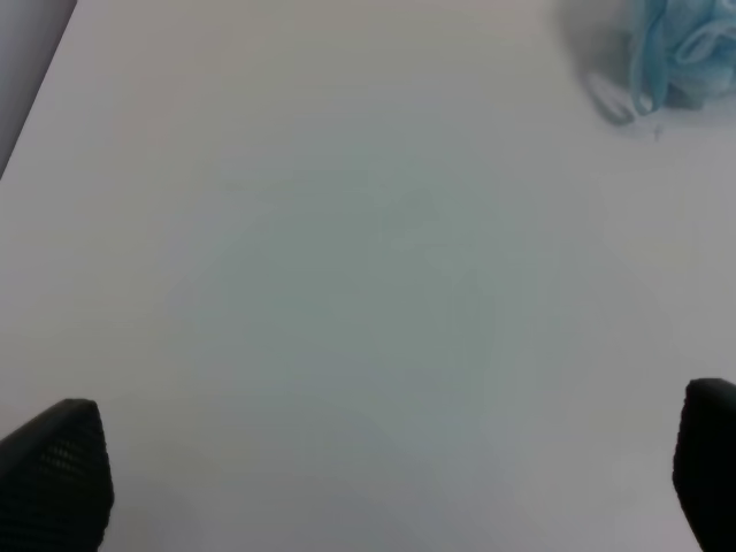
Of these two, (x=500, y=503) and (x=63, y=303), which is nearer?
(x=500, y=503)

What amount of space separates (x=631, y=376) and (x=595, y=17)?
30.3 cm

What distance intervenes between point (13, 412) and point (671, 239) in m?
0.394

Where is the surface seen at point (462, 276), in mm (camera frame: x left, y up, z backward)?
(-55, 1, -425)

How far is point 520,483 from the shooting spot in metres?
0.359

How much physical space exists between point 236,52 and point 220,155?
4.01 inches

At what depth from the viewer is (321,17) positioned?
1.805ft

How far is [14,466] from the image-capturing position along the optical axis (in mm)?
94

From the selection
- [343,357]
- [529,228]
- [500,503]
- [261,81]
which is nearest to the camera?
[500,503]

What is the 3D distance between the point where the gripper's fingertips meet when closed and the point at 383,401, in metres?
0.266

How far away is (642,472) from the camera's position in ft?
1.188

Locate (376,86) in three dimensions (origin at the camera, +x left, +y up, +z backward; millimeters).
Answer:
(-4, 138, -510)

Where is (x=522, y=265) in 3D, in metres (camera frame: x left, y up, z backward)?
(-0.092, 0.008, -0.429)

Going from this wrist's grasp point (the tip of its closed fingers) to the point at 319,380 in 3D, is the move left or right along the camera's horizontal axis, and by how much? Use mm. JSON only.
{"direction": "left", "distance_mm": 33}

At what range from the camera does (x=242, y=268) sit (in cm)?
42.8

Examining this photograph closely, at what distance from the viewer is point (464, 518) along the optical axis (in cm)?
35.1

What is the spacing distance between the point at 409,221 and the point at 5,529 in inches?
14.54

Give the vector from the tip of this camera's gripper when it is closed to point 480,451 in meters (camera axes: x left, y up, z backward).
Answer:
(-0.053, -0.063, -0.248)

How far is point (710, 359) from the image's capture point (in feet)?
1.297

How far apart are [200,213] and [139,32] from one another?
7.29 inches

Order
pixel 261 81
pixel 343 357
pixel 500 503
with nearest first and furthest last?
1. pixel 500 503
2. pixel 343 357
3. pixel 261 81

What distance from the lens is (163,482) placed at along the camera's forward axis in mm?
360

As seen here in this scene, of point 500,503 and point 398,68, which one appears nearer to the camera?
point 500,503

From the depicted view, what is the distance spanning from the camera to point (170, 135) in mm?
486

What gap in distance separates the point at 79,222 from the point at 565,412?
315 millimetres

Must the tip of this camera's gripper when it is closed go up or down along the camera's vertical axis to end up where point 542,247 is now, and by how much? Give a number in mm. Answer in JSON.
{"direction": "up", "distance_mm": 46}
